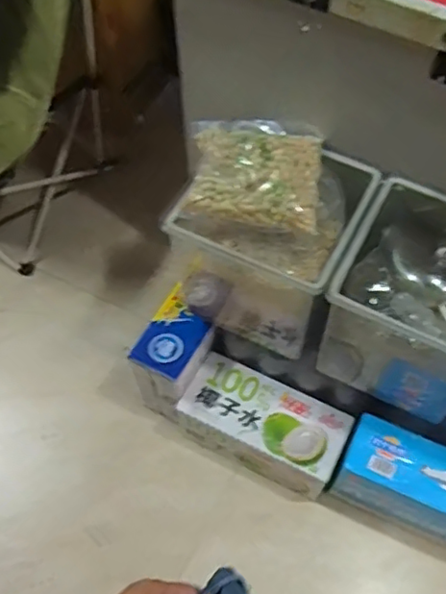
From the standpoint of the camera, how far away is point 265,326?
1.42 metres

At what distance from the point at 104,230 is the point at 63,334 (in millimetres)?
332

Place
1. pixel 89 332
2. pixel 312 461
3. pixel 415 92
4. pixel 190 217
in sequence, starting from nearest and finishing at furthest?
pixel 415 92 < pixel 190 217 < pixel 312 461 < pixel 89 332

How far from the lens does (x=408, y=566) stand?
51.37 inches

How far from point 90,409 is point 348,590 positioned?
77.6cm

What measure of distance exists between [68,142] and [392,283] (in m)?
1.06

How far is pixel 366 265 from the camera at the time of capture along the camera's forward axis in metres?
1.09

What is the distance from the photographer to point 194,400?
134.7 centimetres

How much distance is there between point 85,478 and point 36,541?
17.4 cm

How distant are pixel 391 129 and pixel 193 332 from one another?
0.59 m

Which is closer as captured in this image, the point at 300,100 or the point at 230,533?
the point at 300,100

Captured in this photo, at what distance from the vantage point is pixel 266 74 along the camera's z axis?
106.5 cm

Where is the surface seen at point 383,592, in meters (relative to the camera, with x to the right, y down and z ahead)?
(0.361, 0.668, 1.292)

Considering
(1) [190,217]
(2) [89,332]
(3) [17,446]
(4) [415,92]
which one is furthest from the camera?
(2) [89,332]

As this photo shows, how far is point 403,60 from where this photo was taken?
923 mm

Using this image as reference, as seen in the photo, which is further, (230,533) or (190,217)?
(230,533)

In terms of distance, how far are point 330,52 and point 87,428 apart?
1.05 m

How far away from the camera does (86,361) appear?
167.9 cm

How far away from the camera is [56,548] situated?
1.39 meters

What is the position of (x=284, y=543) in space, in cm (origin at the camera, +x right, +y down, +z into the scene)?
(14.5, 57.3, 134.9)

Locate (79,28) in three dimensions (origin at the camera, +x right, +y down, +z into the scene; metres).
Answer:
(-0.349, -0.656, 1.546)

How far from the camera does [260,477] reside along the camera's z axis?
1413 mm

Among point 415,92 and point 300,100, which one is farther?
point 300,100
